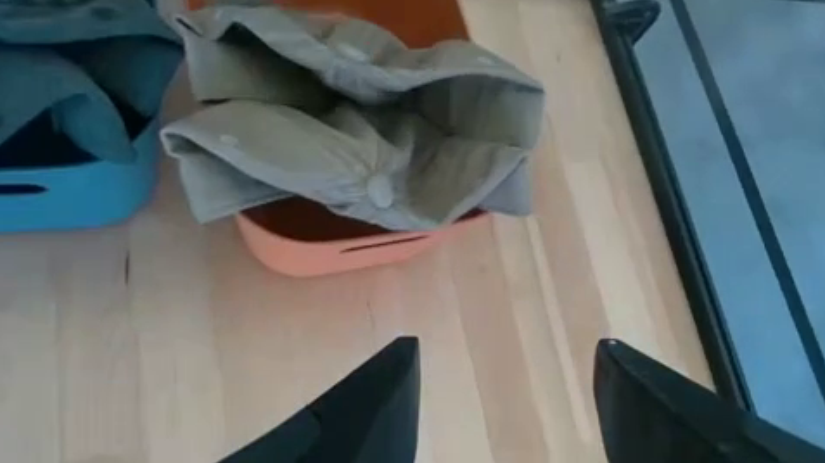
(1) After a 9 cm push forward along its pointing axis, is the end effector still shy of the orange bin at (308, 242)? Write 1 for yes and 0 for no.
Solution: 1
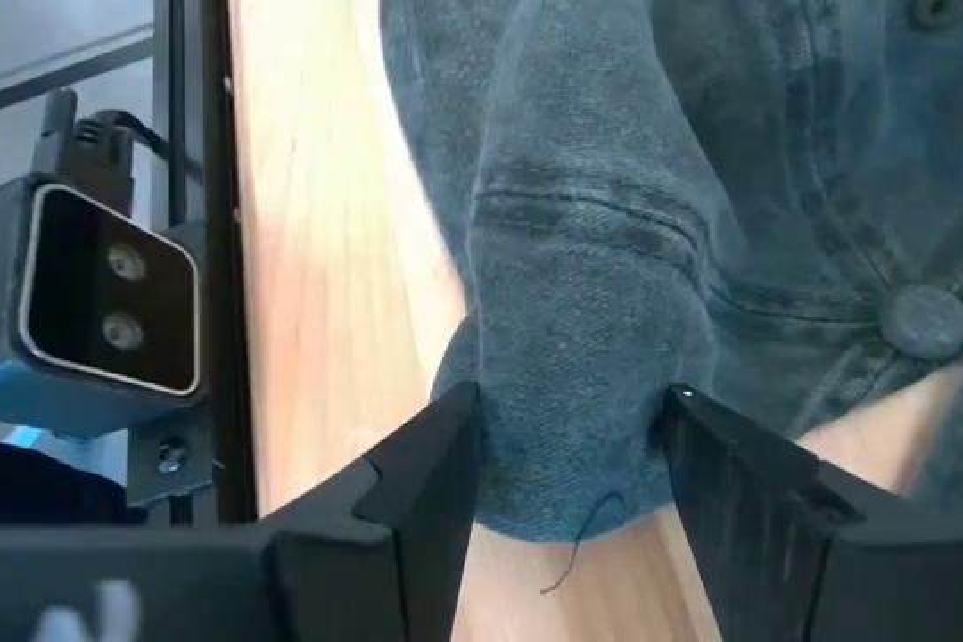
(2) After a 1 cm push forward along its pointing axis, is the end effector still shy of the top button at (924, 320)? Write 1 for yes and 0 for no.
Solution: 1
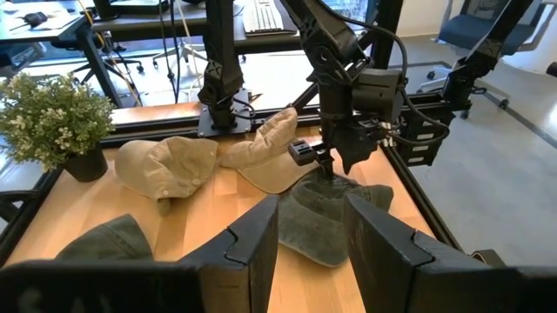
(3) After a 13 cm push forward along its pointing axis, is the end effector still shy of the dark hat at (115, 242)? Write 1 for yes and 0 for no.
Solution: 1
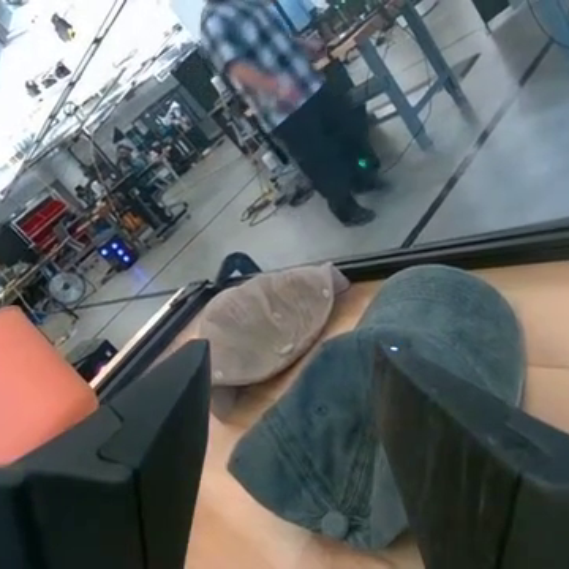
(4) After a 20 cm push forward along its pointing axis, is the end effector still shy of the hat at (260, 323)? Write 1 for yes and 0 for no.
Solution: 1
